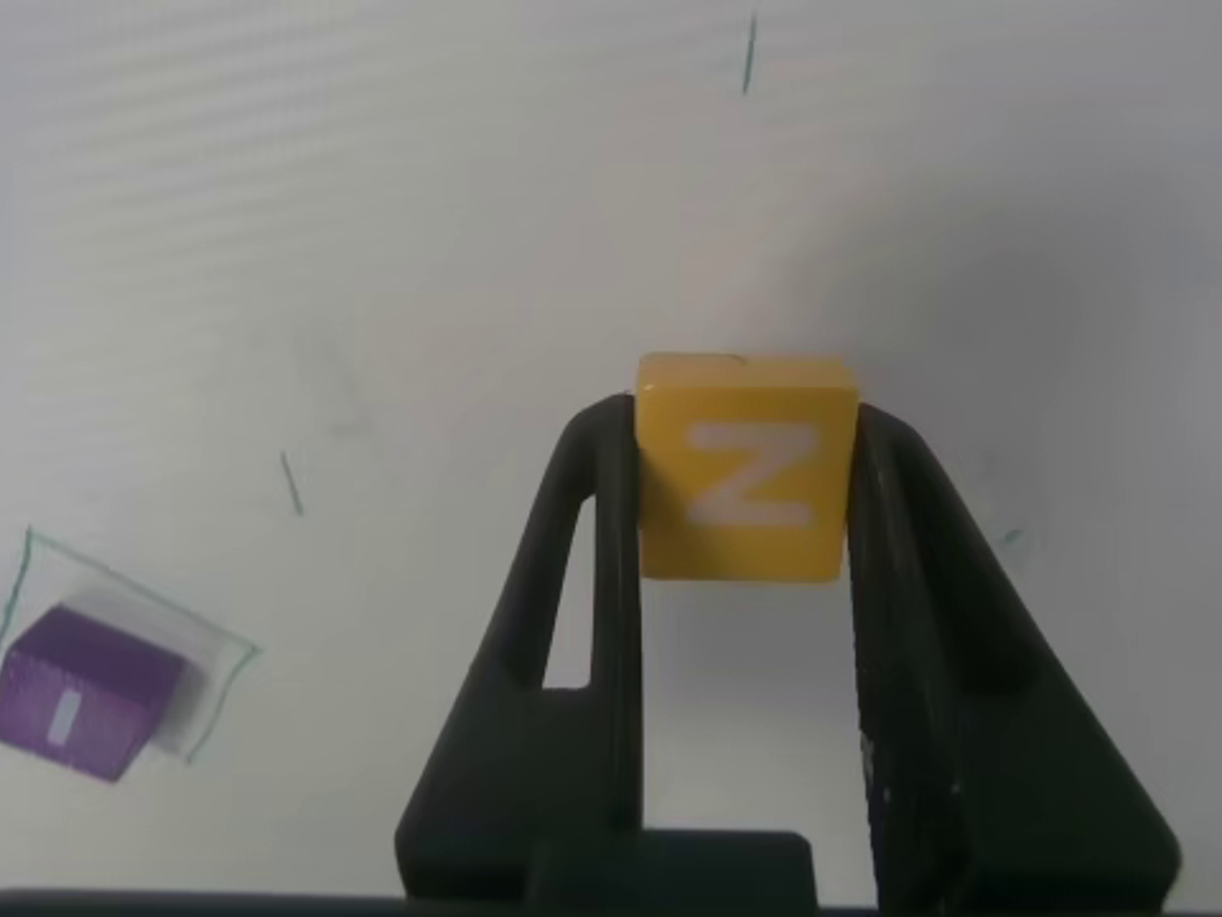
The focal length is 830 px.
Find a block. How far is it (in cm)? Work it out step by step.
Location: (744, 419)
Edge pixels: (747, 357), (747, 579)
Size in pixels = 579 − 357 = 222 px
Physical size ≈ 3.2 cm
Distance from the camera = focal length × physical size ÷ size in pixels = 830 × 3.2 ÷ 222 = 12.0 cm
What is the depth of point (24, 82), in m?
0.135
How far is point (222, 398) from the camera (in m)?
0.160
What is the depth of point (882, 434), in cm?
11.1
